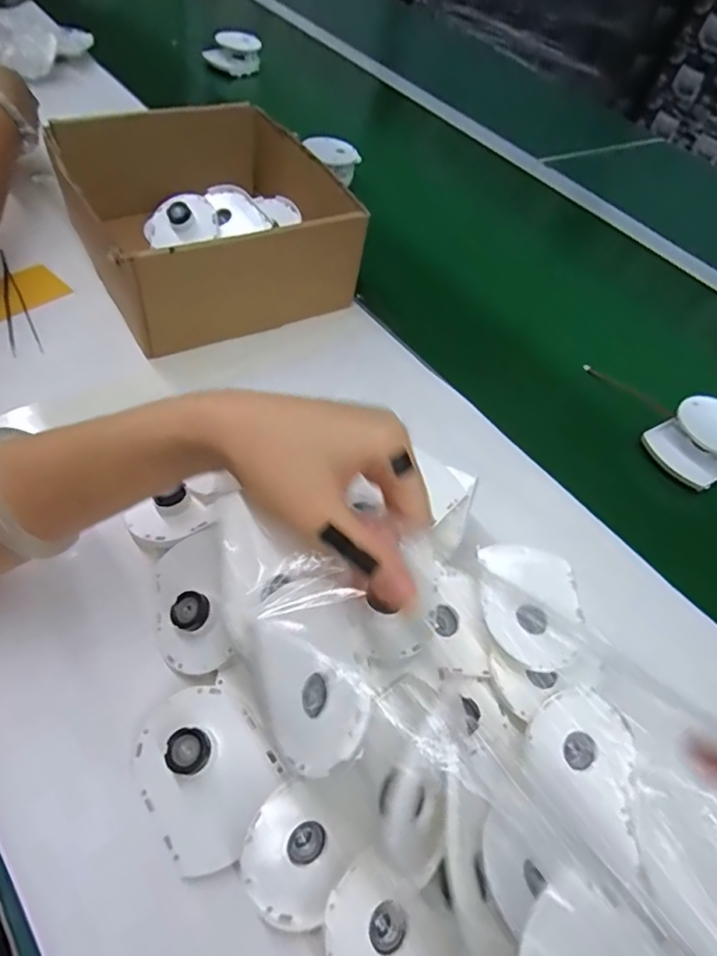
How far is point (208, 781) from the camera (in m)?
0.24
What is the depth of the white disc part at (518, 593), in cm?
31.6
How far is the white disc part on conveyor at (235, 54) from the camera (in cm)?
83.4
